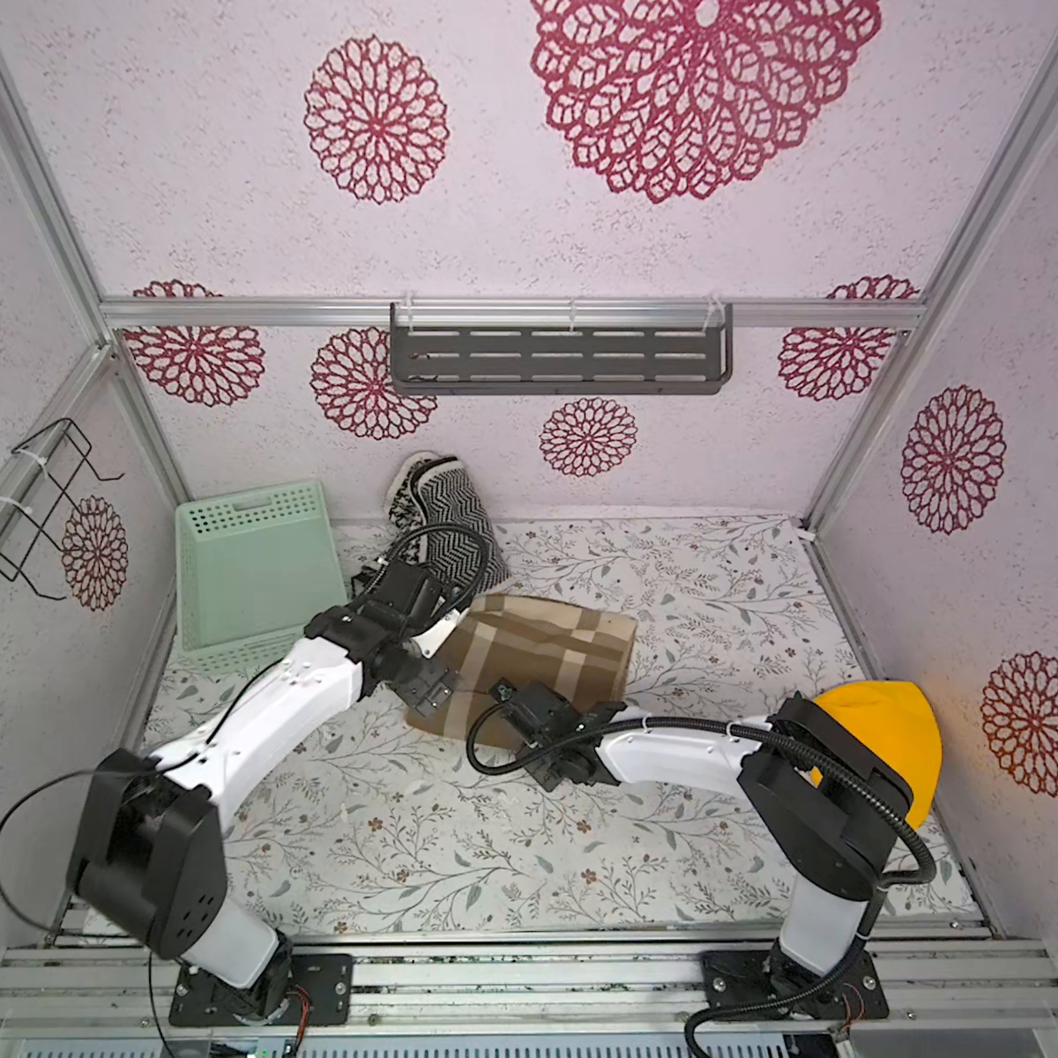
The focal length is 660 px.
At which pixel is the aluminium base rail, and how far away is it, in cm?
(40, 995), 76.8 cm
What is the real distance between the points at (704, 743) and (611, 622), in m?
0.52
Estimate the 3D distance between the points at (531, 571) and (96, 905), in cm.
83.7
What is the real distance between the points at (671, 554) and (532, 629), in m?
0.33
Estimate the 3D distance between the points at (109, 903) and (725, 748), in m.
0.48
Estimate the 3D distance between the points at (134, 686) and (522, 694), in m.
0.70
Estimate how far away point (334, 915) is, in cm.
81.0
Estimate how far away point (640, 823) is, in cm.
88.3
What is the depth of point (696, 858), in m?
0.85
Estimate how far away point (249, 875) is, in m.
0.84
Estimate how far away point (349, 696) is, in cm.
58.2
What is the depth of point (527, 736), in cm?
75.6
